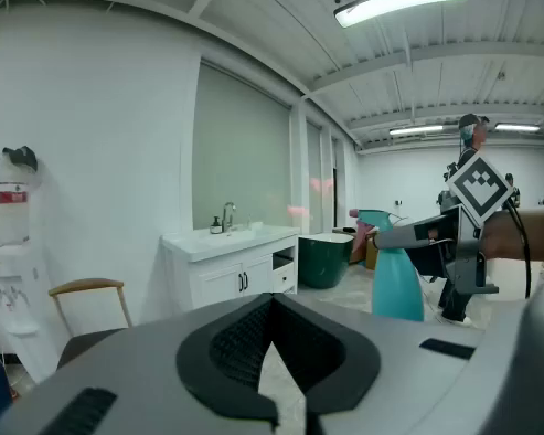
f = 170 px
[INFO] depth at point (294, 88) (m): 2.17
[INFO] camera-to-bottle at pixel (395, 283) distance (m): 0.19
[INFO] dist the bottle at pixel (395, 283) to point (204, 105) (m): 1.85
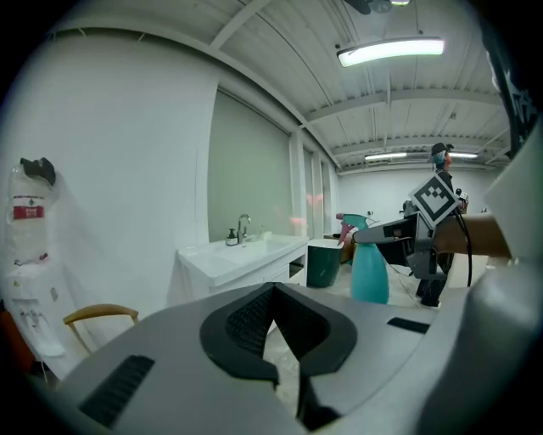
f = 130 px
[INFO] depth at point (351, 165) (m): 4.28
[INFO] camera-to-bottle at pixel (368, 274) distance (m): 0.19
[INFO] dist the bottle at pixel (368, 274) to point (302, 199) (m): 2.08
